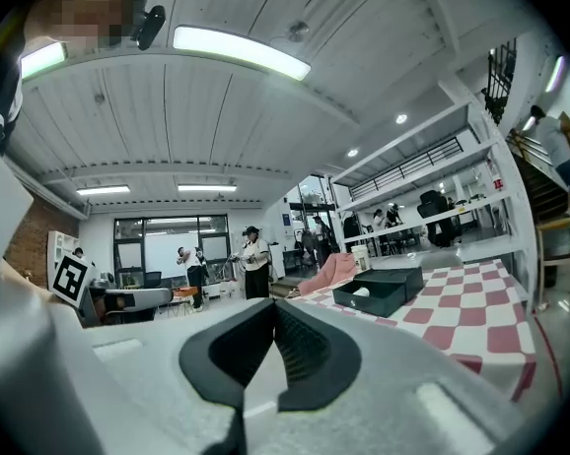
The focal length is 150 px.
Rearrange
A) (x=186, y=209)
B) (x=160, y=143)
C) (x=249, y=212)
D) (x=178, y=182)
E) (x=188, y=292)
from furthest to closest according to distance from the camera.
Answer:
(x=249, y=212) > (x=186, y=209) > (x=178, y=182) > (x=160, y=143) > (x=188, y=292)

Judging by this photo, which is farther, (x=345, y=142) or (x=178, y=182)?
(x=178, y=182)

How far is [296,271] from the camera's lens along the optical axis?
202.58 inches

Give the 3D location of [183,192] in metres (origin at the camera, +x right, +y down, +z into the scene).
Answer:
(-2.637, -0.919, 3.368)

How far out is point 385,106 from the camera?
5.432 ft

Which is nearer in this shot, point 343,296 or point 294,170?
point 343,296

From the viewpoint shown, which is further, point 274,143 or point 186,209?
point 186,209

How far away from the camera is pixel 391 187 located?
4.535 ft

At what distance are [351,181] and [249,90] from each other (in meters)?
1.914

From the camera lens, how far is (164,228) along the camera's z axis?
147.31 inches

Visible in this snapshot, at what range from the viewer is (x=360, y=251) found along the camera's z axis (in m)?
0.789

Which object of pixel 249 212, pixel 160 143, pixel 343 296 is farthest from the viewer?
pixel 249 212

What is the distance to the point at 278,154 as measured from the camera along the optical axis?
2.809 meters

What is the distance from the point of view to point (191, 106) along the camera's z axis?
1.362m

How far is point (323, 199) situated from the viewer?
7.425m

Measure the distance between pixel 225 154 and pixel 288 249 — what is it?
3939 millimetres

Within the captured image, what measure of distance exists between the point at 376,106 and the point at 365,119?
272 mm

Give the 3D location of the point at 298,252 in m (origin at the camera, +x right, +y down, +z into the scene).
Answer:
(0.497, 0.937, 5.498)

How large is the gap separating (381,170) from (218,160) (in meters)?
2.803

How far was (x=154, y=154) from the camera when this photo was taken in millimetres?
1844

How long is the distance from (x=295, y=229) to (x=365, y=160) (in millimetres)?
4534

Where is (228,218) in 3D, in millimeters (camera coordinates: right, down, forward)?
(-1850, -306, 4657)

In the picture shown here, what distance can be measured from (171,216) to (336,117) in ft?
16.379
